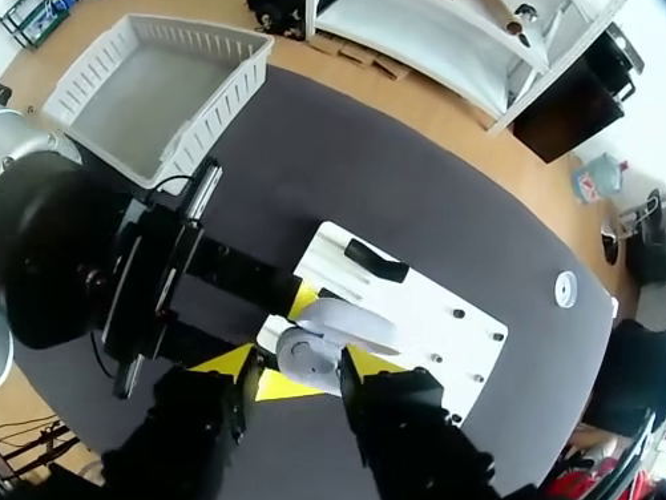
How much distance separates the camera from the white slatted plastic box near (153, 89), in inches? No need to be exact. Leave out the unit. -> 13
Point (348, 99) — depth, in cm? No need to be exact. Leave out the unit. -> 36
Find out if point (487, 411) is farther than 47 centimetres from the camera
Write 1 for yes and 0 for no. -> 0
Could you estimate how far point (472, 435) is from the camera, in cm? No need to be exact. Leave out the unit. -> 31
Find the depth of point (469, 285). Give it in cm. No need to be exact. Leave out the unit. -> 34
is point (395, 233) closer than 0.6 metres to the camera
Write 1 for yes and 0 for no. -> 1
